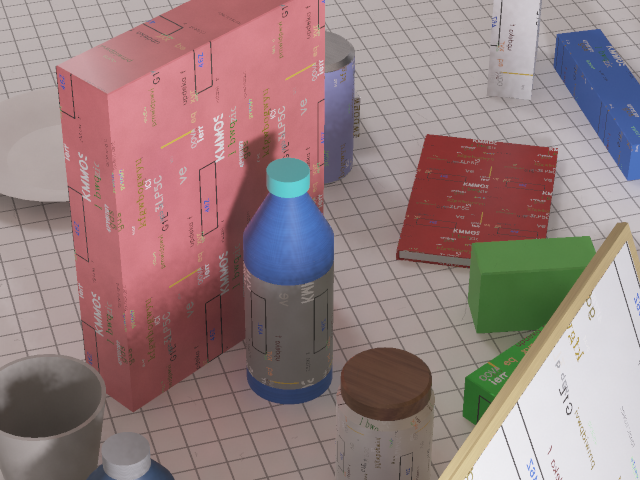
Please identify which of the jar @ (384, 417) and the book @ (475, 198) is nearest the camera. the jar
Depth of the block @ (523, 280) from the viewer? A rough figure will do. Say it as you would aloud. four feet
Of the point at (132, 386) and the point at (584, 407), which lies nearer to the camera? the point at (584, 407)
From where the camera stands, is the bottle @ (288, 290) or the point at (426, 179) closer? the bottle @ (288, 290)
Tell me which of the point at (637, 140) and the point at (292, 286) sits nearer to the lens. the point at (292, 286)
Distance from the book @ (475, 198) to the bottle @ (288, 290)? A rough figure will do. Say it as you would aloud. one foot
